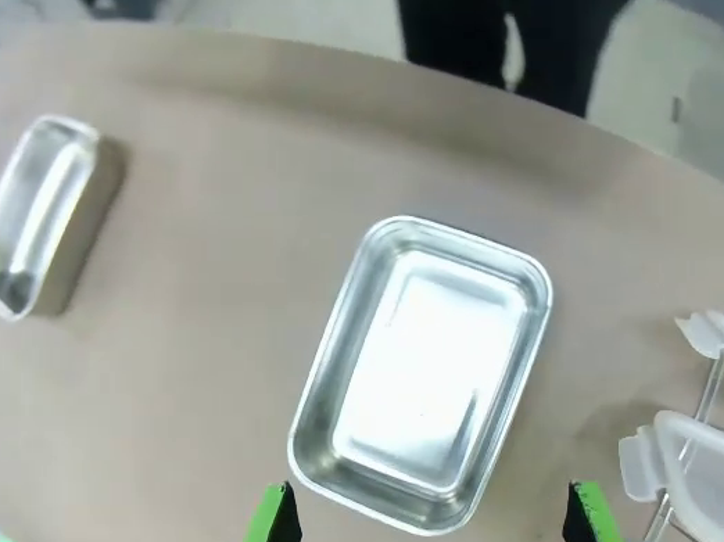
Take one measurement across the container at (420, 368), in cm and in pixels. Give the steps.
Real size: about 18.7 cm
Edges: (367, 513), (470, 235)
Apparent size = sqrt((470 - 367)^2 + (513 - 235)^2) = 296 px
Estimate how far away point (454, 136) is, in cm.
36.7
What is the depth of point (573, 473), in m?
0.337
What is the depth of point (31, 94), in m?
0.461
